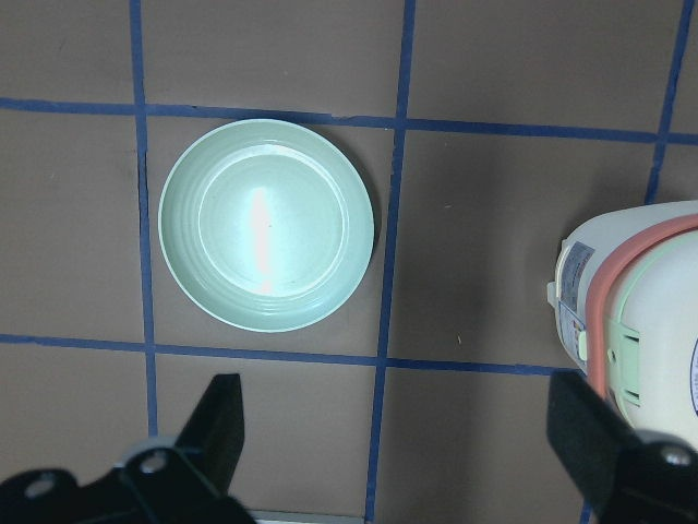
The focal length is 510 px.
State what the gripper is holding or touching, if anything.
Nothing
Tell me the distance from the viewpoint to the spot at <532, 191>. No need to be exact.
approx. 48 cm
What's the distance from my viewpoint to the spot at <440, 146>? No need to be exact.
approx. 48 cm
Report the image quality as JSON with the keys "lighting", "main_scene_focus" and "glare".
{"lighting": "moderate indoor light with soft shadows", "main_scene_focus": "mostly sharp", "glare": "bright reflection near the middle of the plate"}
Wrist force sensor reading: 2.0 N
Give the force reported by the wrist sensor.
2.0 N
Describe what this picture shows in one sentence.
A pale green plate and a white rounded appliance with a pink rim sit on a greyish-brown surface marked with a grid of blue lines, with two black gripper fingers at the bottom of the view.
